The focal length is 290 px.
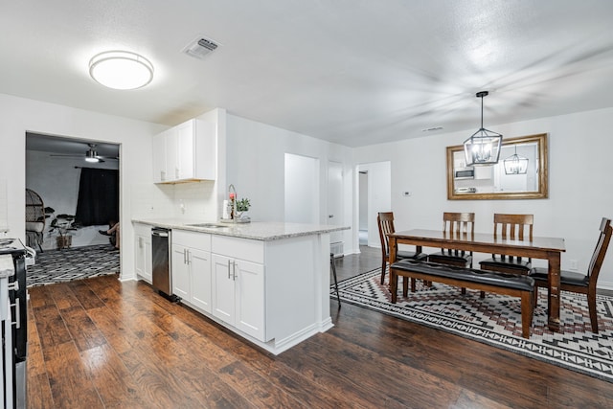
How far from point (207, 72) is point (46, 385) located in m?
2.63

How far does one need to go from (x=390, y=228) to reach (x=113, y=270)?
441 centimetres

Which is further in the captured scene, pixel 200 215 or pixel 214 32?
pixel 200 215

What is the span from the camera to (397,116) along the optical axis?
4148mm

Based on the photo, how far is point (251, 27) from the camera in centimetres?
206

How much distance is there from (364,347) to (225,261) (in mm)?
1326

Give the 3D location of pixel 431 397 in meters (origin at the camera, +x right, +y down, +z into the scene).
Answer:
(0.73, 1.12, 1.71)

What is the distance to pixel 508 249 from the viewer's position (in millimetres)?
2773

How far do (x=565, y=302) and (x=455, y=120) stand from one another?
8.65ft

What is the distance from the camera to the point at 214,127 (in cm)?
384

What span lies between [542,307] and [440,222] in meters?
2.28

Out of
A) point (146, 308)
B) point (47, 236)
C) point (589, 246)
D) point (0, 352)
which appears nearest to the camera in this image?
point (0, 352)

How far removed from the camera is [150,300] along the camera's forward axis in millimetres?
3369

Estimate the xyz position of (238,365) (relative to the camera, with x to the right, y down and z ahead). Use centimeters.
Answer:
(-48, 112, 204)

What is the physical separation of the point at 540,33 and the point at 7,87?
195 inches

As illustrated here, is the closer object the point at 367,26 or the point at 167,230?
the point at 367,26

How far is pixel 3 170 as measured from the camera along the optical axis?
3.31 meters

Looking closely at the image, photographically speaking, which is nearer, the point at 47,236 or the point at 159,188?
the point at 159,188

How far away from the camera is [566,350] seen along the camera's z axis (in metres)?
2.21

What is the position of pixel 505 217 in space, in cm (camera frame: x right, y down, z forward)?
(245, 17, 362)

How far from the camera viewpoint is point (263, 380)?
6.15ft

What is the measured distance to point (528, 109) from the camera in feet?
12.6

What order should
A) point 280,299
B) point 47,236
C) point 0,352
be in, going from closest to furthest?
1. point 0,352
2. point 280,299
3. point 47,236
